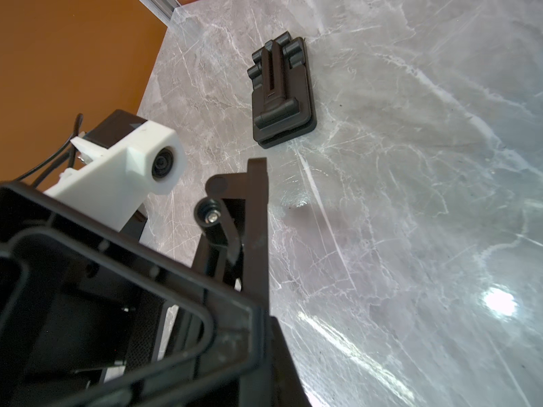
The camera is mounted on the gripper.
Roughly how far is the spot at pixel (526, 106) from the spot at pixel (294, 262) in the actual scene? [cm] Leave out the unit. 20.2
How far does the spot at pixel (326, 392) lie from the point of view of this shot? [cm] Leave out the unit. 19.4
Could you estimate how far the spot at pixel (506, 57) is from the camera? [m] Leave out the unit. 0.178
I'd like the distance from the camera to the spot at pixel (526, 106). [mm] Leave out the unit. 168
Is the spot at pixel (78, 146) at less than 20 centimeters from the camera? yes
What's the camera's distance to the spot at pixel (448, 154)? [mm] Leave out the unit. 184
